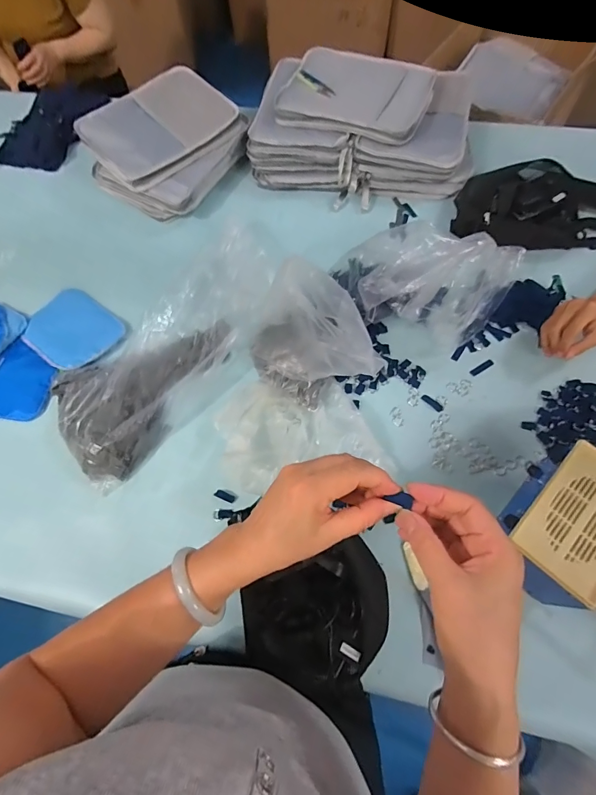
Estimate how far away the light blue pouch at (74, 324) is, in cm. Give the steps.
Opposite edges: (44, 360), (100, 304)
Actual span ≈ 16.0 cm
Span in the image = √((100 − 44)² + (360 − 304)²) = 79 px
Focal length ≈ 390 px
Depth = focal length × actual span ÷ span in the image = 390 × 16.0 ÷ 79 = 79.0 cm
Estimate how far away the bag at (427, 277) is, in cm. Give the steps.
Opposite edges: (348, 252), (500, 303)
Actual span ≈ 29.0 cm
Span in the image = √((500 − 348)² + (303 − 252)²) = 160 px
Depth = focal length × actual span ÷ span in the image = 390 × 29.0 ÷ 160 = 70.7 cm
